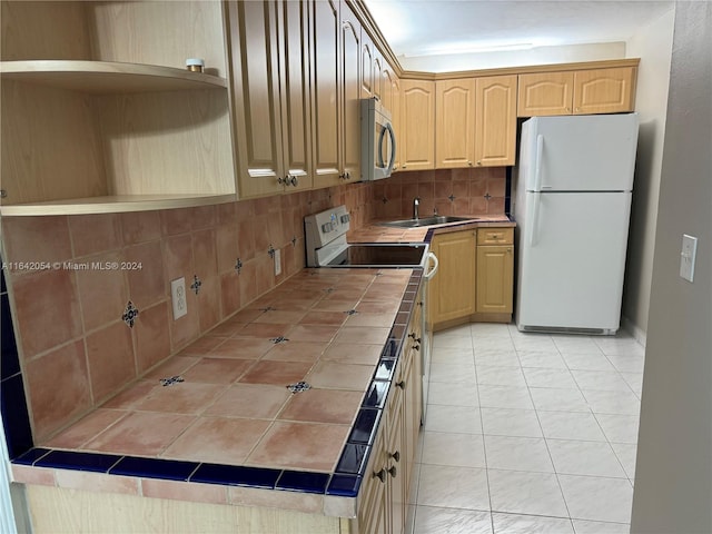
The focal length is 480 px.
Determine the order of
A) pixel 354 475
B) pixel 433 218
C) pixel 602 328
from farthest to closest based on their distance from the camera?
pixel 433 218, pixel 602 328, pixel 354 475

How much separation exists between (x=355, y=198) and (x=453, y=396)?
163cm

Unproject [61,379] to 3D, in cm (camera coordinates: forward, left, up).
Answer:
(95, 58, -22)

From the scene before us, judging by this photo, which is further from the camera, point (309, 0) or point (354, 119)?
point (354, 119)

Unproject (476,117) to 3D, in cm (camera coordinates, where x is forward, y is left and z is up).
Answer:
(407, -103, 128)

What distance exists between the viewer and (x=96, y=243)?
3.40 feet

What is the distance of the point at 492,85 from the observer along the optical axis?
3.99 meters

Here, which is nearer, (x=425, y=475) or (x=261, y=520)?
(x=261, y=520)

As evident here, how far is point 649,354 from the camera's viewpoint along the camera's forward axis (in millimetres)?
1498

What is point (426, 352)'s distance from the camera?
2.79 metres

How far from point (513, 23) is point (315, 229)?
2.34 metres

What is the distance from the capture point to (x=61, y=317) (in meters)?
0.95

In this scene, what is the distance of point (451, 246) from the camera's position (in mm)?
3883

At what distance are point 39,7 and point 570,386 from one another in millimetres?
3097

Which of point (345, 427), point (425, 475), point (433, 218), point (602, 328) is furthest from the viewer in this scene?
point (433, 218)

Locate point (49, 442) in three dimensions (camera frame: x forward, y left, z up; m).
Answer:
(0.91, 0.58, -0.33)

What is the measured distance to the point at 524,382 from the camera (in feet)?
10.0

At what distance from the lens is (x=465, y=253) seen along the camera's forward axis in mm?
3980

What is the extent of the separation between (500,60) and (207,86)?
3.83 m

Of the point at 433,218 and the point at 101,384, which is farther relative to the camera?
the point at 433,218

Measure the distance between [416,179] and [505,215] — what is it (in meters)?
0.89

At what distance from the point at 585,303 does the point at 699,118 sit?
2.74 m

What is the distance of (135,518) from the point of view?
86 cm
